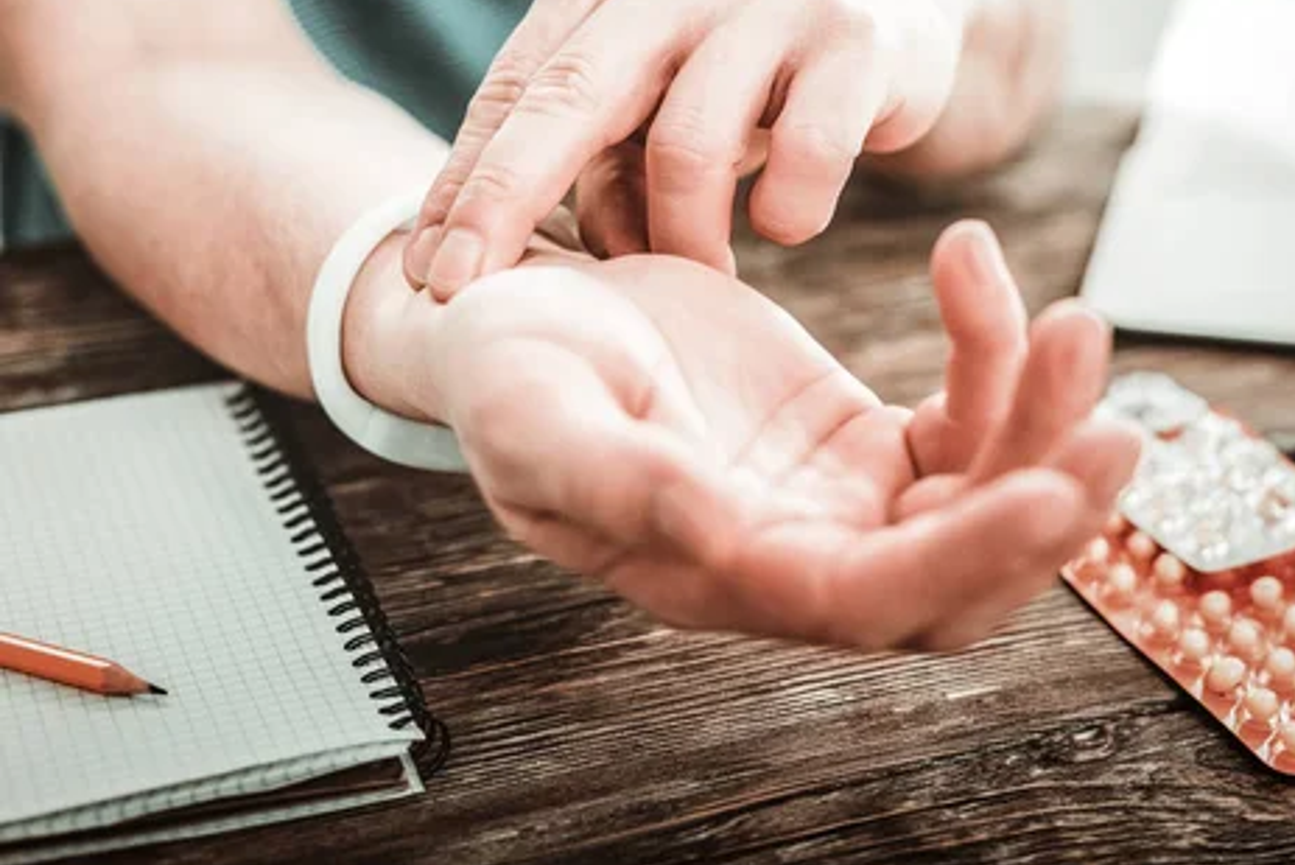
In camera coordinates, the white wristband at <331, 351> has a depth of 21.4in.
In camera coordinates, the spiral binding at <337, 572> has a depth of 20.4in.
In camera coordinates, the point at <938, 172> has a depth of 28.2in.
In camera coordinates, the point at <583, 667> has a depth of 19.9in.
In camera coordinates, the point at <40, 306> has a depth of 25.7in.
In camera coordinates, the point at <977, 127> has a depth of 28.0in.
